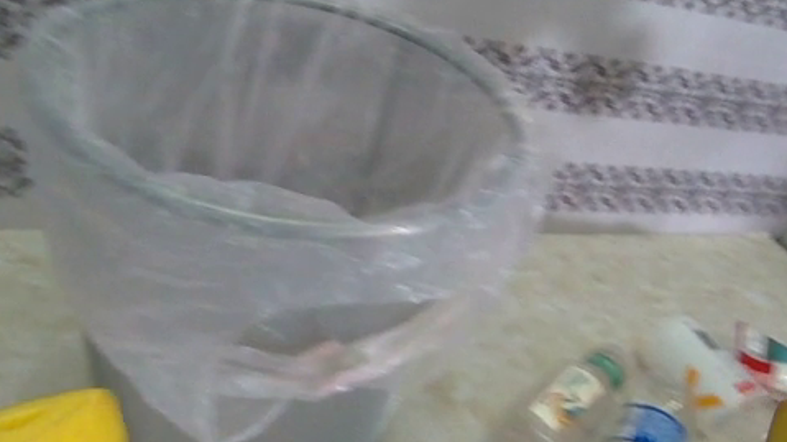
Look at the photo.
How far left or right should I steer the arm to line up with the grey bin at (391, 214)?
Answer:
left: 23 mm
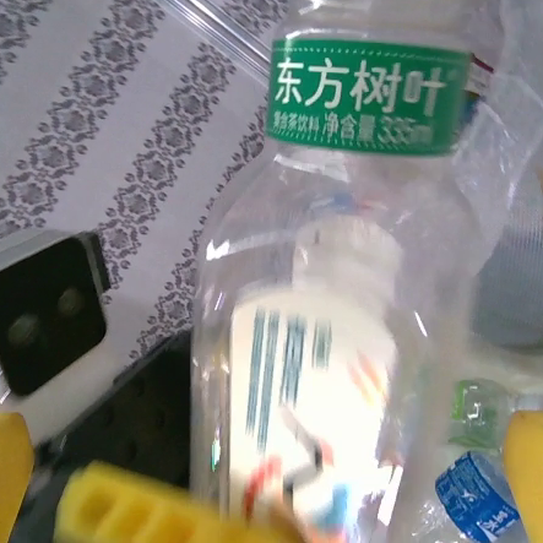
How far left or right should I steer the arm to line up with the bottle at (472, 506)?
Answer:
right: 178 mm
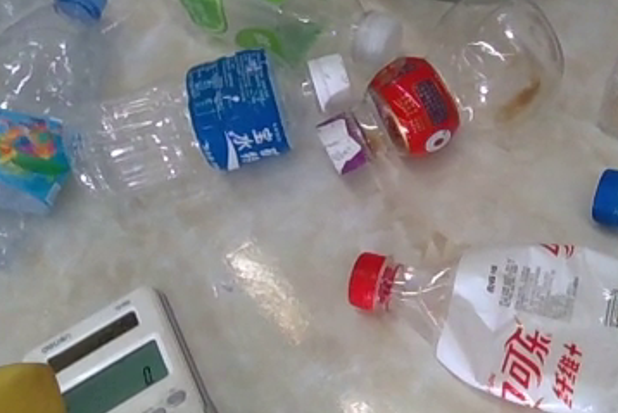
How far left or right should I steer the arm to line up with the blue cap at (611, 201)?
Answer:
right: 113 mm
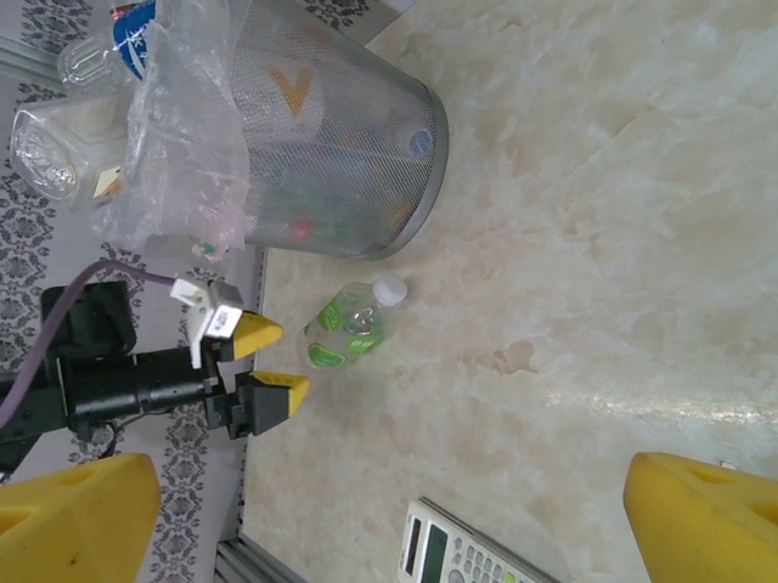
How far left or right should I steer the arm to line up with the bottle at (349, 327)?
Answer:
left: 40 mm
